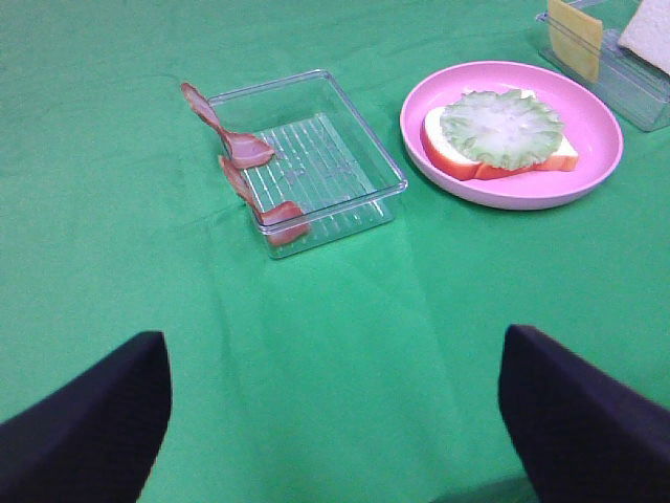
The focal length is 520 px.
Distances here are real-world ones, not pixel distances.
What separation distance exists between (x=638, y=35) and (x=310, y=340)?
1.785ft

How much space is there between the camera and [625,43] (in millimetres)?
636

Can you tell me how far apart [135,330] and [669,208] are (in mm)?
476

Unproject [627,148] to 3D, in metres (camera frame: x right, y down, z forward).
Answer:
(0.298, -0.081, 0.529)

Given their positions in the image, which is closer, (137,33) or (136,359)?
(136,359)

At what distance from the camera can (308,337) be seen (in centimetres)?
39.6

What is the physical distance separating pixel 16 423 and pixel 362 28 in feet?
2.254

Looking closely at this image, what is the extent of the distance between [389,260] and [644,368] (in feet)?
0.662

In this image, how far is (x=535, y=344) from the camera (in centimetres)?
10.6

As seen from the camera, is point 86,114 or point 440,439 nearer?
point 440,439

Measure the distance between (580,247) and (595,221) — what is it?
3.6 centimetres

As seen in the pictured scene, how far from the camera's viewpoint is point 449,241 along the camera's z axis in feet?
1.494

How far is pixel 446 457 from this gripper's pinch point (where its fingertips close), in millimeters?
259

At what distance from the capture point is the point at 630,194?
19.21 inches

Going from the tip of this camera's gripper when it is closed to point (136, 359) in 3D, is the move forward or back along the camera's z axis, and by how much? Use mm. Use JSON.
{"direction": "back", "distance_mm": 20}

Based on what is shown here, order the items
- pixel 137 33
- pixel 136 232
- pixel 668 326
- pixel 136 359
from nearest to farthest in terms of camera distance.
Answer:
1. pixel 136 359
2. pixel 668 326
3. pixel 136 232
4. pixel 137 33

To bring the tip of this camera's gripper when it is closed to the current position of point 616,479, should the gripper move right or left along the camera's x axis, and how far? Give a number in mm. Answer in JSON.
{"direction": "right", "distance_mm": 42}

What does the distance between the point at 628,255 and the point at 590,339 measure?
0.096m

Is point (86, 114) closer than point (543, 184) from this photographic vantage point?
No

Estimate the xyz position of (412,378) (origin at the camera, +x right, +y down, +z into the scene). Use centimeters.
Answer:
(5.8, 10.8, 37.4)

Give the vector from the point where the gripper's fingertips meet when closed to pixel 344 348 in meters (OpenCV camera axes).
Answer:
(0.009, 0.059, 0.269)

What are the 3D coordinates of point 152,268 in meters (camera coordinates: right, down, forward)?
(-0.154, 0.034, 0.442)

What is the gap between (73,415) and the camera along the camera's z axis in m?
0.081

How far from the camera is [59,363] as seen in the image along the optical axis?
38.7 centimetres

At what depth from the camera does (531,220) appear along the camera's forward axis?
46.9cm

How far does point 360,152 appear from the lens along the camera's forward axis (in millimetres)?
508

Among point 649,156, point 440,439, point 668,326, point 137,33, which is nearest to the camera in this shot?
point 440,439
